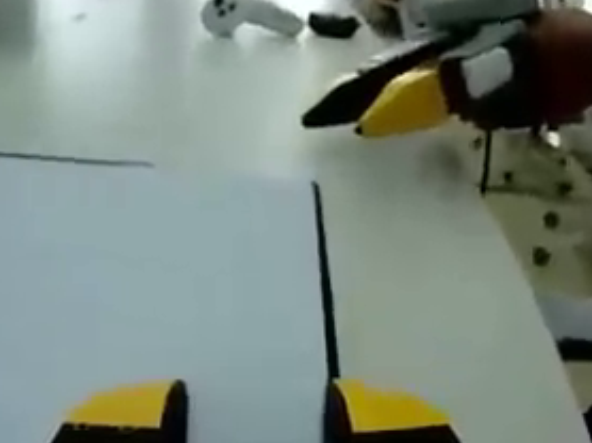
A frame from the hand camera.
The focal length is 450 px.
Please compute the straight-line distance between the white table @ (165, 60) and the white controller @ (250, 11).
Options: 34.2 cm | 16.2 cm
Answer: 16.2 cm
Please compute the straight-line distance between the bound document @ (37, 273) and the spot at pixel (524, 358).
Options: 28.5 cm | 19.3 cm
Answer: 19.3 cm
Please compute the straight-line distance between the spot at pixel (580, 294) and the spot at pixel (322, 420).
Options: 92.8 cm | 156.2 cm
Answer: 156.2 cm
Please compute the straight-line distance between the spot at pixel (414, 326) and the spot at pixel (52, 395).
Options: 7.5 cm | 12.9 cm
Answer: 12.9 cm
Please compute the straight-line distance between the spot at pixel (90, 137) and the spot at pixel (531, 209).
Options: 187.4 cm | 408.1 cm
Answer: 187.4 cm
Is the white table @ (165, 60) or is the bound document @ (37, 273) the farther one from the camera?
Options: the white table | the bound document
Answer: the white table
Pick the farther one: the white controller @ (250, 11) or the spot at pixel (580, 294).
Options: the white controller @ (250, 11) | the spot at pixel (580, 294)
Answer: the spot at pixel (580, 294)
So how far away from us is the spot at pixel (52, 395) in this picture?
Options: 11.3 cm | 5.3 cm
Answer: 11.3 cm
